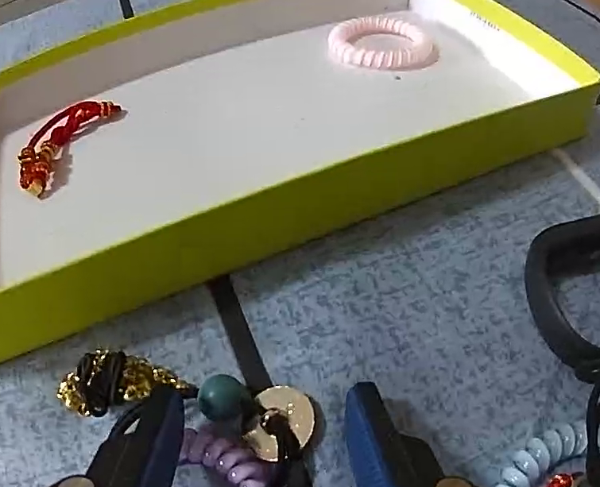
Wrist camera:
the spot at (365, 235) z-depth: 0.16 m
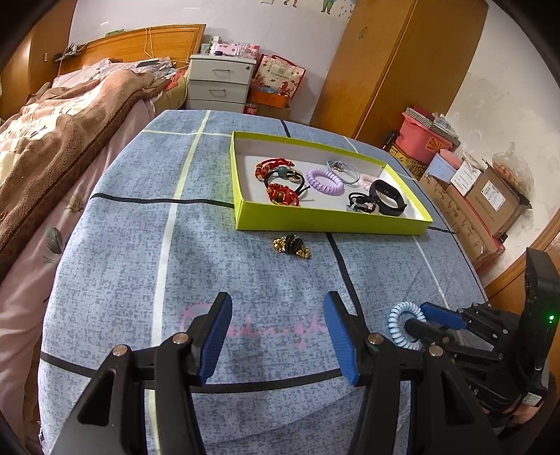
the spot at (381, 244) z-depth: 0.24 m
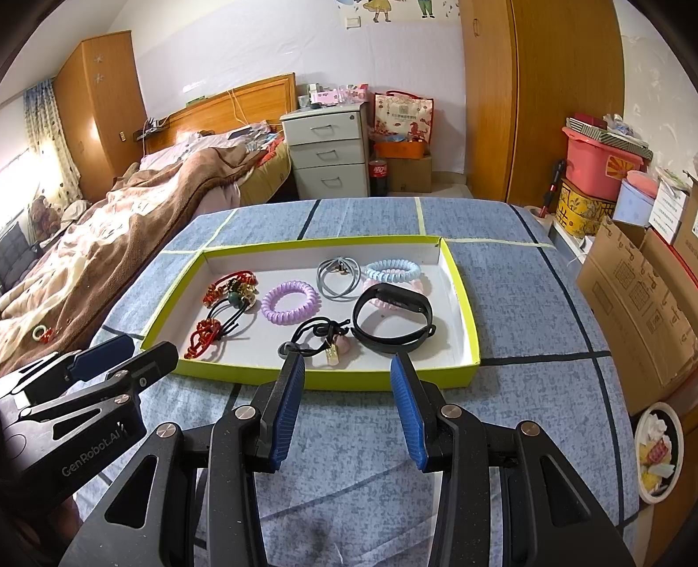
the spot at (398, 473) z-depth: 0.14 m
